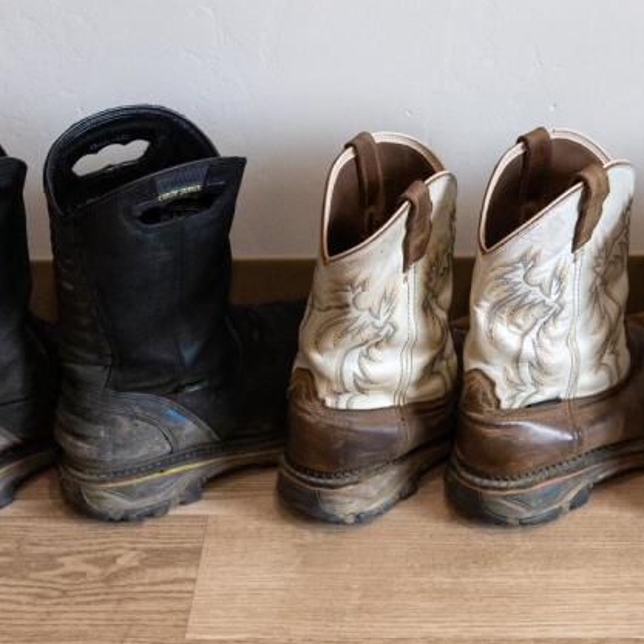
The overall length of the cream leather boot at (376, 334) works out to 0.3 m.
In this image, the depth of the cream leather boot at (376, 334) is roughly 1.4 m.
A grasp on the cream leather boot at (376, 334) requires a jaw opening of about 0.1 m.
